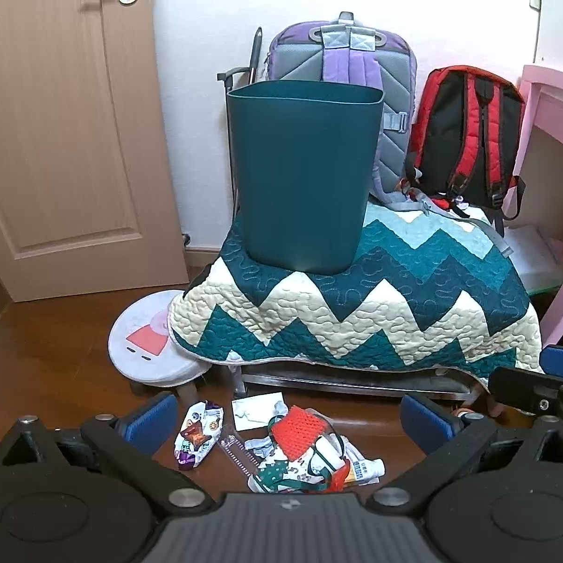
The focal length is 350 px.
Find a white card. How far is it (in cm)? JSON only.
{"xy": [257, 410], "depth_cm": 81.4}
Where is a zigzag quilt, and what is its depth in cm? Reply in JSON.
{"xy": [364, 304], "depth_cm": 55.8}
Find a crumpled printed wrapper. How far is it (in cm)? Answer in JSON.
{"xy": [199, 434], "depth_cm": 74.6}
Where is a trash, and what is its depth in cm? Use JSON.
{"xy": [294, 448], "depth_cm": 64.3}
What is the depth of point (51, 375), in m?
0.872
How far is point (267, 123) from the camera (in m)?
0.410
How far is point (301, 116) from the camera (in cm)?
39.1
